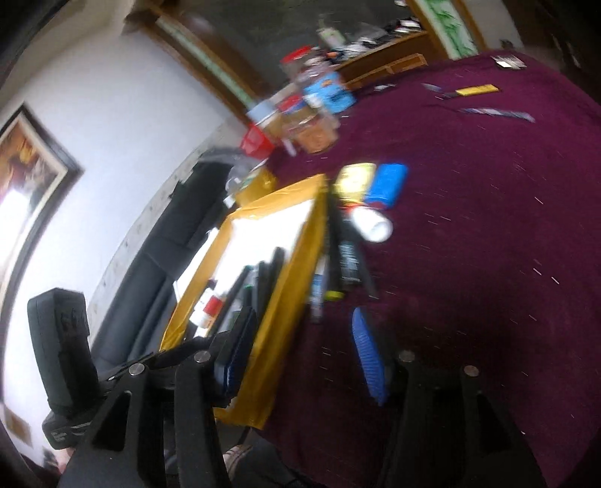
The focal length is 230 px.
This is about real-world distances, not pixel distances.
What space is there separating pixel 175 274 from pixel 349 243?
3.846ft

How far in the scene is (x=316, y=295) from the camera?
0.762 ft

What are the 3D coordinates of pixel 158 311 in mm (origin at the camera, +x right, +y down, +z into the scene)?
(-777, 313, 1049)

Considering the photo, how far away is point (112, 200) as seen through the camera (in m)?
1.077

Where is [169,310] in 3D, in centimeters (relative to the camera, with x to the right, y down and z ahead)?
(-71.4, 30.9, 107.9)

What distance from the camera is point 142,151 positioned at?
1204 millimetres

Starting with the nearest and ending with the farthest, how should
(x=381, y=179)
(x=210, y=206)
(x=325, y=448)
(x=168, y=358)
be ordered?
(x=325, y=448) → (x=168, y=358) → (x=381, y=179) → (x=210, y=206)

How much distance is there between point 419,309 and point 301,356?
113 millimetres

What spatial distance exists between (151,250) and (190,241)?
24.5 centimetres

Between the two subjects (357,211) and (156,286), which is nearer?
(357,211)

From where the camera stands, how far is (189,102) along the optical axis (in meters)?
1.427

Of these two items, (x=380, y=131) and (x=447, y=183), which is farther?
(x=380, y=131)

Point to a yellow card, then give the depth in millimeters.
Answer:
[355, 178], 289 millimeters

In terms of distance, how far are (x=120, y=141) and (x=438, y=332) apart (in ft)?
6.027

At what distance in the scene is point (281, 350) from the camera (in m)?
0.192

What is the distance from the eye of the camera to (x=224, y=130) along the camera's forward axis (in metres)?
1.667

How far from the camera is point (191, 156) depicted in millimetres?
1473

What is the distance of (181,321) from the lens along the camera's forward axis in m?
0.329
